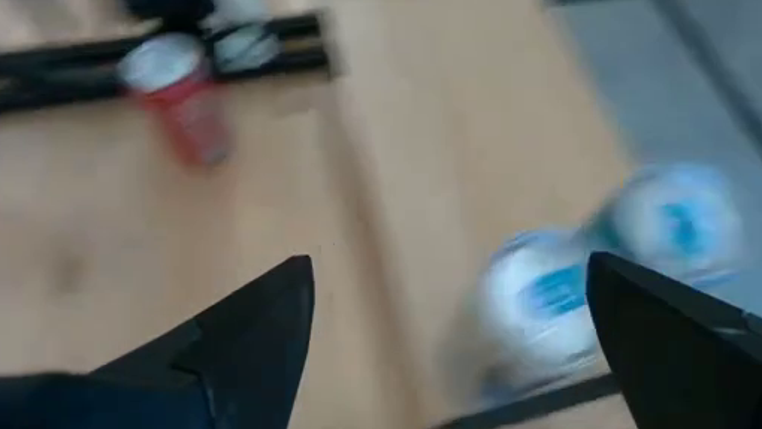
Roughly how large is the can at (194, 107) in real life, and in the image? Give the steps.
Actual size ≈ 12.7 cm
Endpoints: (147, 42), (228, 154)
Size in the image = √((228 - 147)² + (154 - 42)²) = 138 px
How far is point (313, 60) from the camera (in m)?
0.562
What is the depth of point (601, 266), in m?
0.102
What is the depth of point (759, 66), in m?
1.755
